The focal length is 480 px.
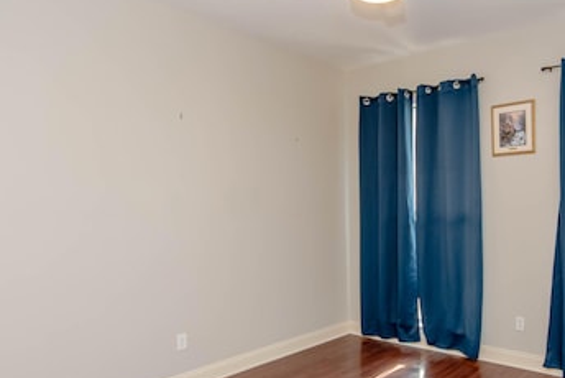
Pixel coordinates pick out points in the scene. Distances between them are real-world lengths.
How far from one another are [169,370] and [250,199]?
4.78ft

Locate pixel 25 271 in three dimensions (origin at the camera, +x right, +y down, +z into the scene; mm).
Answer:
(-1424, 474, 2839)

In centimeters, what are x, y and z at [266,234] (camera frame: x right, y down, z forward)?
(-12, 40, 421)

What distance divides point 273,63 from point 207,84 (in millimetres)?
798

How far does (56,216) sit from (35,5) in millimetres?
1193

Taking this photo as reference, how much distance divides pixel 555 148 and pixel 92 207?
336 centimetres

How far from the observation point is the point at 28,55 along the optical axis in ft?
9.60

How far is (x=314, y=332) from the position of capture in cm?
458

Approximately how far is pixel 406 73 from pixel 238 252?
91.4 inches

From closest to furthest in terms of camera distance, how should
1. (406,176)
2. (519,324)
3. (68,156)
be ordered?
1. (68,156)
2. (519,324)
3. (406,176)

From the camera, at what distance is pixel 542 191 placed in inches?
145

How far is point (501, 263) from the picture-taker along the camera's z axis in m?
3.88

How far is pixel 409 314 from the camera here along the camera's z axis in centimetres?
442

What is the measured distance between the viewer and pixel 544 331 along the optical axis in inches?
142

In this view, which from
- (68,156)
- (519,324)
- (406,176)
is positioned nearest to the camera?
(68,156)

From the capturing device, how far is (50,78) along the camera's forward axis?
3.00 meters

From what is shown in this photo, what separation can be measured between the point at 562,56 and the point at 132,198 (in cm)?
332

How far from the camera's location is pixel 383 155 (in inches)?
184

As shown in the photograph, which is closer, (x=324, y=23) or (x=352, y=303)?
(x=324, y=23)

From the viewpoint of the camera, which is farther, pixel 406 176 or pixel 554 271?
pixel 406 176

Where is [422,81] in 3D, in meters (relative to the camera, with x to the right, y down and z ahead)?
(1.32, -0.99, 4.47)

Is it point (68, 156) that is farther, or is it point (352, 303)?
point (352, 303)

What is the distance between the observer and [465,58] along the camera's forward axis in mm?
4181
